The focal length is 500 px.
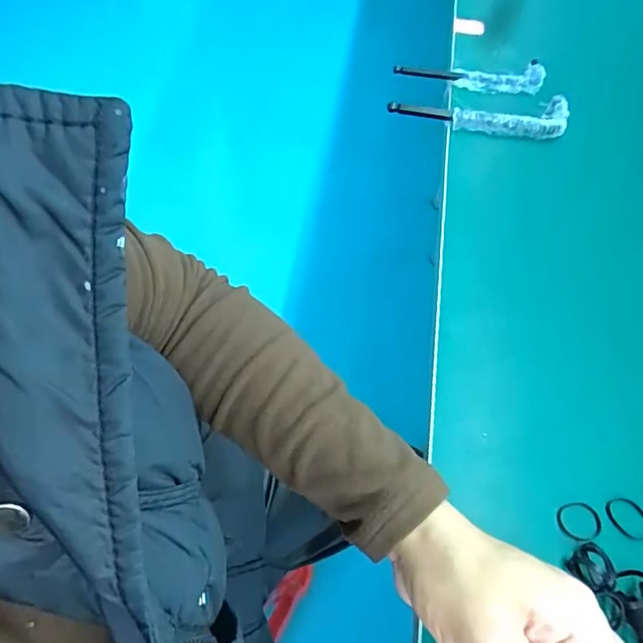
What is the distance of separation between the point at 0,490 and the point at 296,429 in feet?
0.541

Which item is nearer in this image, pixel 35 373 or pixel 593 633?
pixel 35 373

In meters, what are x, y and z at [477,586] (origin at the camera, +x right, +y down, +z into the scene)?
(0.067, 0.113, 0.215)

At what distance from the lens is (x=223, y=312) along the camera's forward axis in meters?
0.300

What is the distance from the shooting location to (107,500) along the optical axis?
11.5 cm

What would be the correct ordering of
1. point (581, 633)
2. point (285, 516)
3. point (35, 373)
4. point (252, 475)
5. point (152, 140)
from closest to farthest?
point (35, 373) < point (581, 633) < point (252, 475) < point (285, 516) < point (152, 140)

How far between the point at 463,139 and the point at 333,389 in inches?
13.78

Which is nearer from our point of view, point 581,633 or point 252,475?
point 581,633

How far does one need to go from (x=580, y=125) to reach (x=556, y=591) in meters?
0.663

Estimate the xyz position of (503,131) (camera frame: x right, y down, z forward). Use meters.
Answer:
(0.182, -0.190, 0.503)

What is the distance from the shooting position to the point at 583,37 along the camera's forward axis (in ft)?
2.168

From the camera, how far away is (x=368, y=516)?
0.818 feet

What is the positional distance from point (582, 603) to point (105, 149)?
24.6 cm

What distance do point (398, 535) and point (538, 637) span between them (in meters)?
0.069

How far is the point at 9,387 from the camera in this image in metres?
0.100

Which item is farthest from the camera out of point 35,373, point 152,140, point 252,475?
point 152,140

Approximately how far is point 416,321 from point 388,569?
0.420 metres

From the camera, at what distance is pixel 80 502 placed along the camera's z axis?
0.111m

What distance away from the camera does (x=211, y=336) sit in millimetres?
296

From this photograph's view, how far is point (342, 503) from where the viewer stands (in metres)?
0.262

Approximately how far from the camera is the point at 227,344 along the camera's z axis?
0.293 m

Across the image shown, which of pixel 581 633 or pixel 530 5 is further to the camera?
pixel 530 5

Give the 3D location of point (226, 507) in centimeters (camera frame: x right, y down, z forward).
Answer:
(-7.4, 14.5, 39.2)
